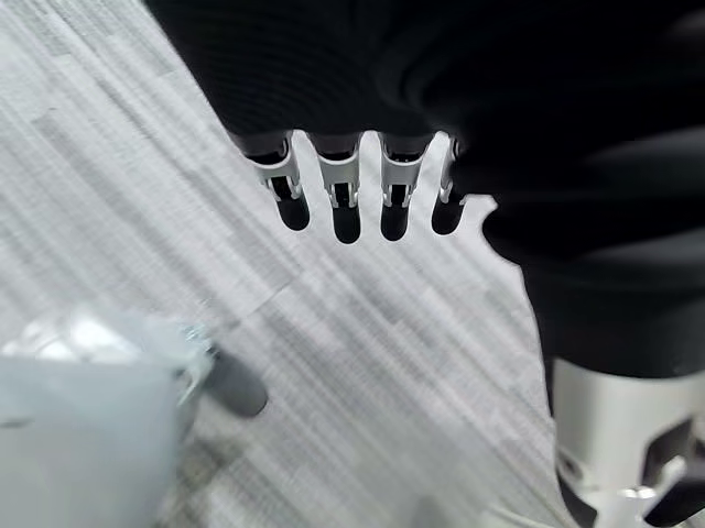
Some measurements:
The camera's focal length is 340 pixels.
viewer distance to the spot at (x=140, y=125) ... 0.59 m.
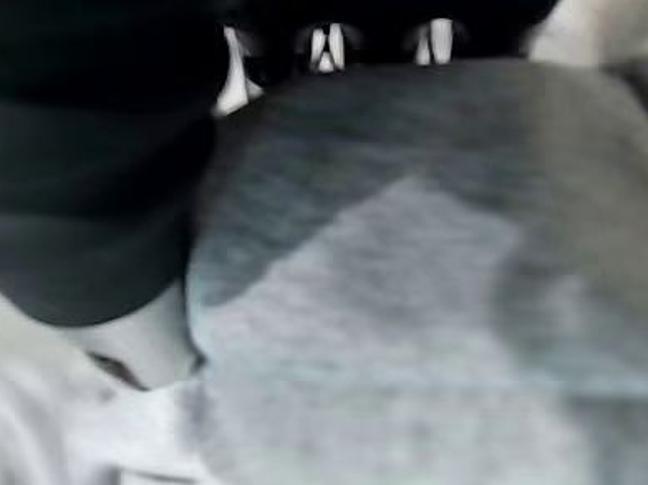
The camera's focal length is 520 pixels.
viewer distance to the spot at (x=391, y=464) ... 0.09 m.
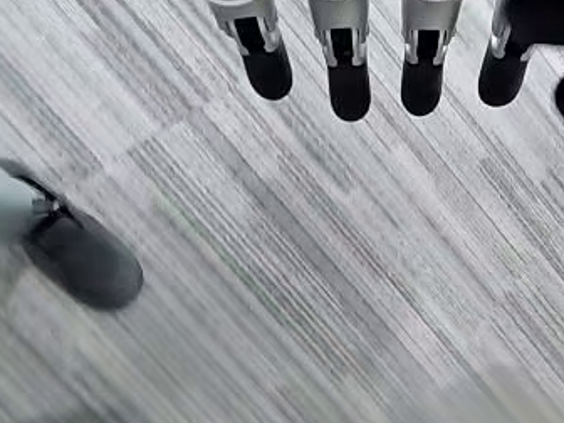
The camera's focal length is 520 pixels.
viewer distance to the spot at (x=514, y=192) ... 0.65 m.
